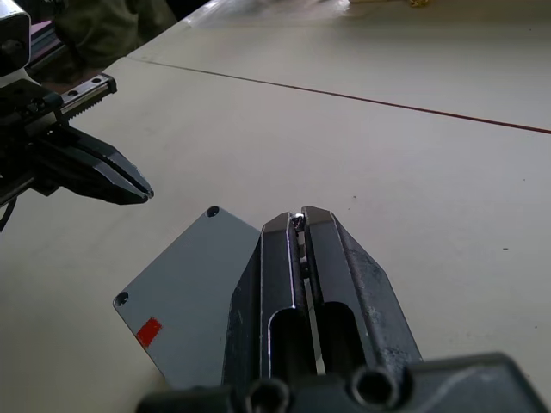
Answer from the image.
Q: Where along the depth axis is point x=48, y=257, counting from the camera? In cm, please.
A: 28.4
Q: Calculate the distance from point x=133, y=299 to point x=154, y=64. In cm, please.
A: 47.4
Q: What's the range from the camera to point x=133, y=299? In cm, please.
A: 15.2
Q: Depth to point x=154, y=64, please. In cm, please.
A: 52.7
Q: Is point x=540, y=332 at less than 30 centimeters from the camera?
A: Yes
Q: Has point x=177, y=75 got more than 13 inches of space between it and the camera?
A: Yes
